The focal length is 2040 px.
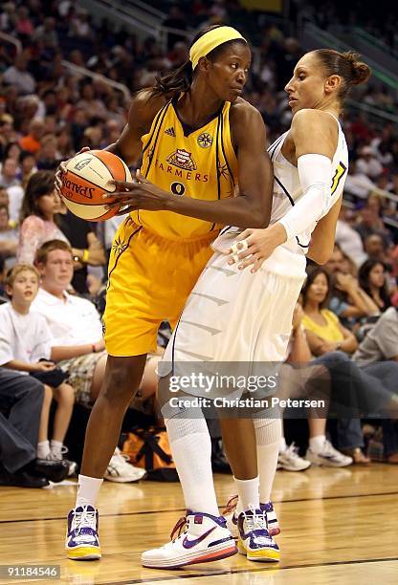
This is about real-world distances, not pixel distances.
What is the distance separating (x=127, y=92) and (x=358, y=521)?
20.2 metres

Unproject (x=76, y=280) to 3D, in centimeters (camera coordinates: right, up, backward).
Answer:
(-87, 9, -1451)

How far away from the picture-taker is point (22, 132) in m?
23.4

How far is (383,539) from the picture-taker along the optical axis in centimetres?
845

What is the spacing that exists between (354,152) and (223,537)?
26761 mm

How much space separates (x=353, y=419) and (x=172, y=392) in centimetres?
680

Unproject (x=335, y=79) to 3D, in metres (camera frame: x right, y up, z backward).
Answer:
(0.51, 0.80, -7.62)

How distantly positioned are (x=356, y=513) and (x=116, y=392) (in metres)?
2.63

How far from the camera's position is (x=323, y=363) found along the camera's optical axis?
44.8 feet

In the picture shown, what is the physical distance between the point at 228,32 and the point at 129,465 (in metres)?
5.16

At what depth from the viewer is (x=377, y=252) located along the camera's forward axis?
2150 cm

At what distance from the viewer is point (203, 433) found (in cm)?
723

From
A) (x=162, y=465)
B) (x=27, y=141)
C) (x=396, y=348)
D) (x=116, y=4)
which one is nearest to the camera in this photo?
(x=162, y=465)

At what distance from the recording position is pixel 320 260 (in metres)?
7.93

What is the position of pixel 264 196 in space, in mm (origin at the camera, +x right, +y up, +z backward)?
(230, 338, -7156)

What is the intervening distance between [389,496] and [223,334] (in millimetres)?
4016

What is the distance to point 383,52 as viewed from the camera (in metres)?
41.9

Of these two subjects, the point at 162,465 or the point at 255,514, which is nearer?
the point at 255,514

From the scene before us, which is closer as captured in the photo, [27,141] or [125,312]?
[125,312]

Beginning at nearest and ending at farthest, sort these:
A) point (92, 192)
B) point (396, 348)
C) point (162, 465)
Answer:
point (92, 192) → point (162, 465) → point (396, 348)

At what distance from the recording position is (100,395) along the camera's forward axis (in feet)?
24.9

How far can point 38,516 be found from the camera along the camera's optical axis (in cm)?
928
